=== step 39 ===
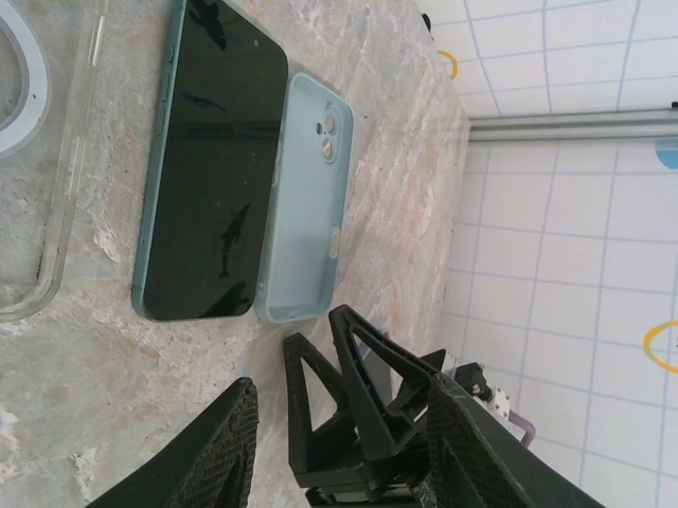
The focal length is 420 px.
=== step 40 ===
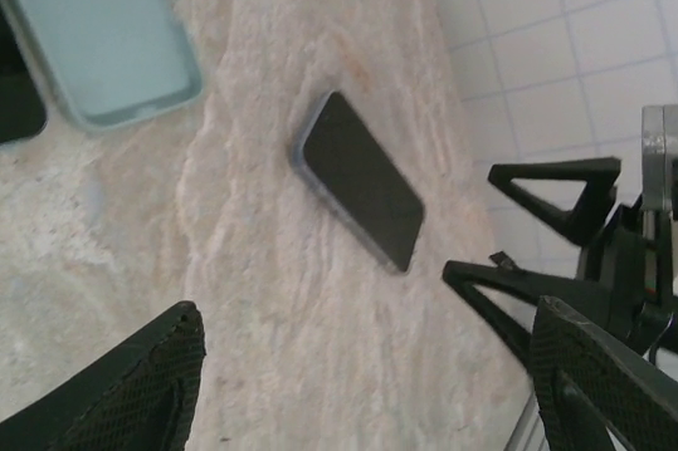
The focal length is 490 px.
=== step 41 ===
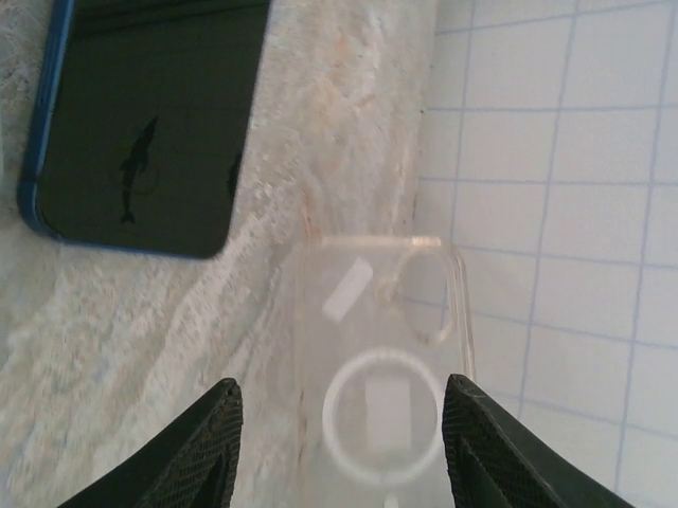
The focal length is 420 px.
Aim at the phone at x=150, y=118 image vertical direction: up
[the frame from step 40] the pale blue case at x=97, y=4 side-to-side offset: 12.9 centimetres to the left
